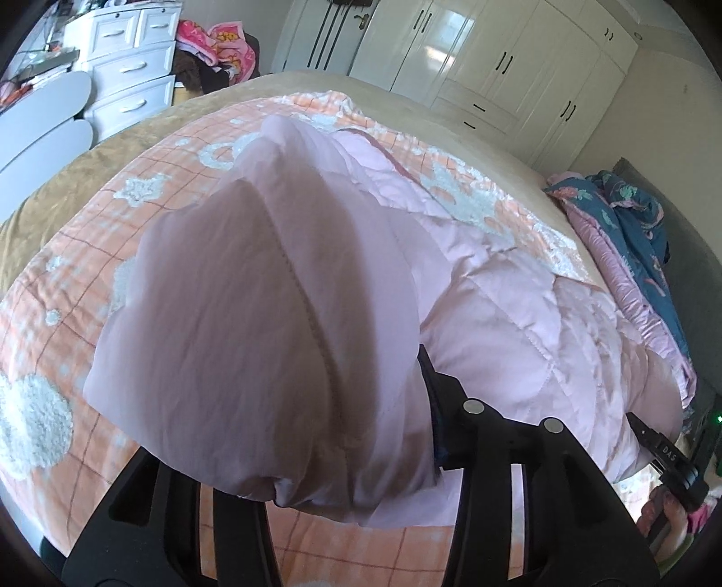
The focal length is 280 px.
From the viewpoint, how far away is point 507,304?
15.3 cm

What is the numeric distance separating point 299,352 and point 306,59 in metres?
3.388

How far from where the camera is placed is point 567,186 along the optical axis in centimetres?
102.3

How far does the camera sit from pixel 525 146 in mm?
2119

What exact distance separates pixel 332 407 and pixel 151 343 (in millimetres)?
57

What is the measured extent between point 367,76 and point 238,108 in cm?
217.4

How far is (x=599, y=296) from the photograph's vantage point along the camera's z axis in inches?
12.69

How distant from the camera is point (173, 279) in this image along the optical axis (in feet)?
0.236

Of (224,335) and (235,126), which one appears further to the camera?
(235,126)

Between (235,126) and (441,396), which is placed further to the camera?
(235,126)

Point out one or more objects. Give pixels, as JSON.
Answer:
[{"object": "orange checked blanket", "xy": [67, 288]}, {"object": "pink quilted jacket", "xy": [509, 316]}]

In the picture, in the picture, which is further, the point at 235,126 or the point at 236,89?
the point at 236,89

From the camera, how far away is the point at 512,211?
611 millimetres

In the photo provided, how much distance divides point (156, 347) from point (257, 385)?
31 mm

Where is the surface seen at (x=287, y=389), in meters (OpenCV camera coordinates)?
(-0.021, 0.028, 0.073)

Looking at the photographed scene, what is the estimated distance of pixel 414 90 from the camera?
1998 mm

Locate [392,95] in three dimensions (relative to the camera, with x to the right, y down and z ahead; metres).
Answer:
(0.164, -0.987, 1.182)

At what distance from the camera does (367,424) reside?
8.0 centimetres
